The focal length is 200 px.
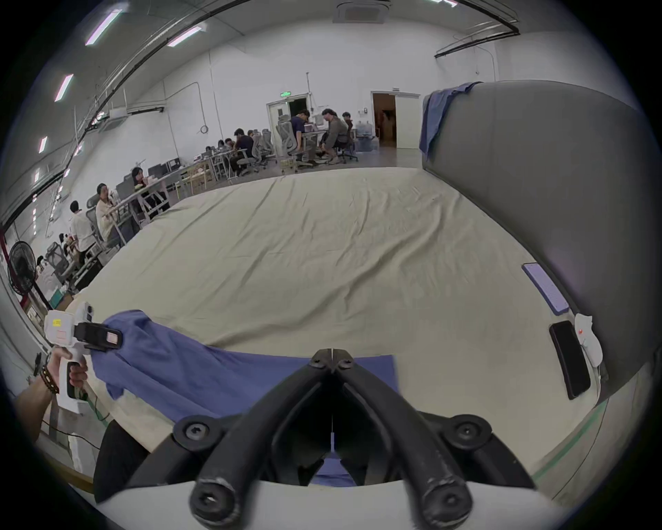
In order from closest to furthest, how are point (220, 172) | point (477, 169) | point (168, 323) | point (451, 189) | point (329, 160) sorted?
point (168, 323) → point (477, 169) → point (451, 189) → point (329, 160) → point (220, 172)

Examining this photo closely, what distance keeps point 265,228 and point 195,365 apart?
0.460m

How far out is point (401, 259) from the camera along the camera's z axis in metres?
0.422

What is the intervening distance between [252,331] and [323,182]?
86.6 cm

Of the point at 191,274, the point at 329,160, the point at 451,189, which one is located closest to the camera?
the point at 191,274

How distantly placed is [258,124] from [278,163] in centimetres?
224.9

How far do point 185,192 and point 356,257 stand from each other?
104.86 inches

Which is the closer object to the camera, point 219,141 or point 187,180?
point 187,180

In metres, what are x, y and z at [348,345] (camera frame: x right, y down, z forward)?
(0.026, 0.123, 0.281)

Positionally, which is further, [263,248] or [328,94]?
[328,94]

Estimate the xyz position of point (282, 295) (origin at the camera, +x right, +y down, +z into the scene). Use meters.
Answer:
(-0.094, 0.060, 0.375)

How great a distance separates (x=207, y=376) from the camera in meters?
0.243

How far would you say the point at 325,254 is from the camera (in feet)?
1.530

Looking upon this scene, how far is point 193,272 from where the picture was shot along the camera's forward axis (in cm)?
47.2

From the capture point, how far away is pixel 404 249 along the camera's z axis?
17.74 inches

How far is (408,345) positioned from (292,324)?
7.51 inches

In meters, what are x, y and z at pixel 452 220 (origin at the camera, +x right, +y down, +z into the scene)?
(0.390, -0.142, 0.540)

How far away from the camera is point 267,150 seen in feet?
15.870

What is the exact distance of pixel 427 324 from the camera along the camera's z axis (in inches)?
11.47

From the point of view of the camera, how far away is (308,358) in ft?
0.885

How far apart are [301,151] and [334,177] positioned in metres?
3.088

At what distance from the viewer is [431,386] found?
0.215 m

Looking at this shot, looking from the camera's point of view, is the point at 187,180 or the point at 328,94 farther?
the point at 328,94
